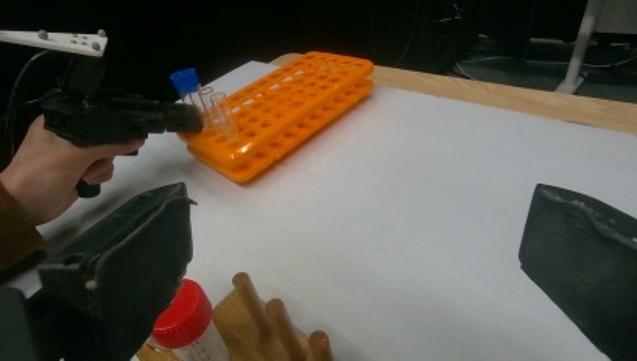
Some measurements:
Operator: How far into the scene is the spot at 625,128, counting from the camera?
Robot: Estimated at 35 cm.
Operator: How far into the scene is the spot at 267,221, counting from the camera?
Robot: Estimated at 32 cm.
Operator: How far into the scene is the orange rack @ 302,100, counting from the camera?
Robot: Estimated at 40 cm.
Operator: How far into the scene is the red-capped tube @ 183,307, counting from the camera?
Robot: Estimated at 17 cm.
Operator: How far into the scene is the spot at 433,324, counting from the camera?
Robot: Estimated at 22 cm.
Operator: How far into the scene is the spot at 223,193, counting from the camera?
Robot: Estimated at 37 cm.
